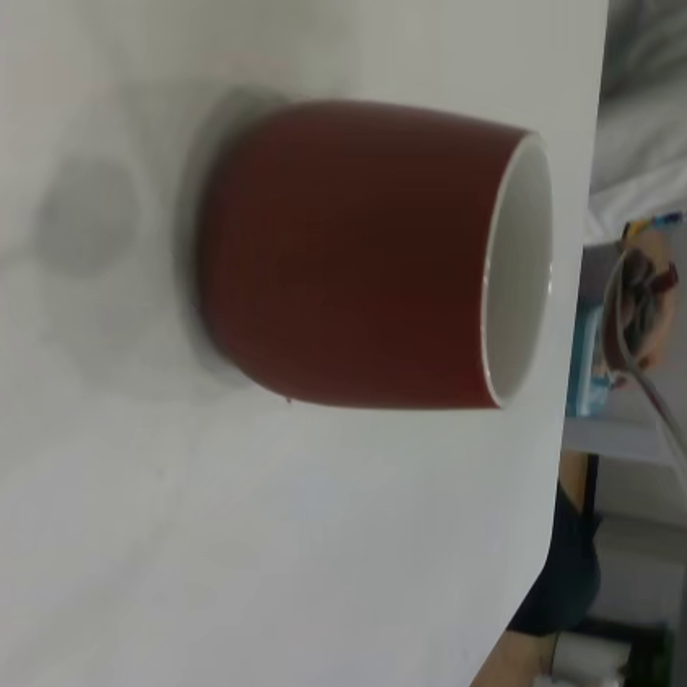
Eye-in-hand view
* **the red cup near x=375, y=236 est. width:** 11 cm
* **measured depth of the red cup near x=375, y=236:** 26 cm
